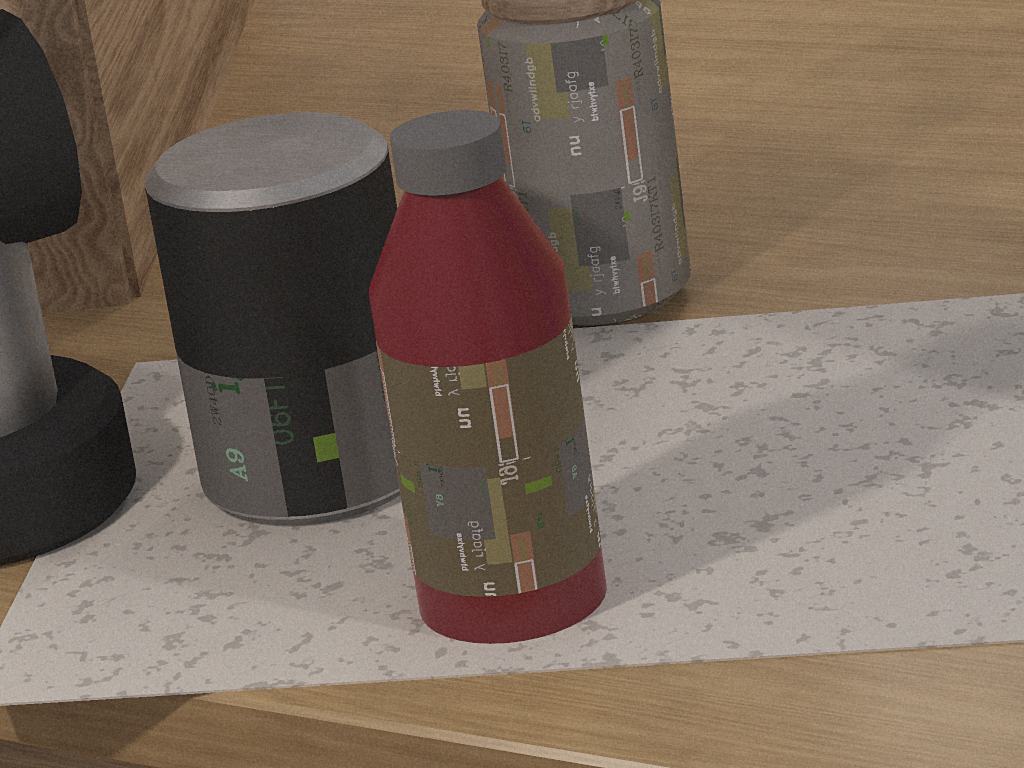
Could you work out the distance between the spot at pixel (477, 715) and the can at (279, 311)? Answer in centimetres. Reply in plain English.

It comes to 15.2 centimetres.

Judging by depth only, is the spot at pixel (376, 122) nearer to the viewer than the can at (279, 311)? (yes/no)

No.

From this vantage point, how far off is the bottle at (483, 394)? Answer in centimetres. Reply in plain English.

Maybe 85.2 centimetres.

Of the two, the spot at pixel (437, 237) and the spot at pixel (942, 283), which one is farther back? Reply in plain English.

It would be the spot at pixel (942, 283).

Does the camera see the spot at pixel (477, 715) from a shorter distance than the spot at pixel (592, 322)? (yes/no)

Yes.

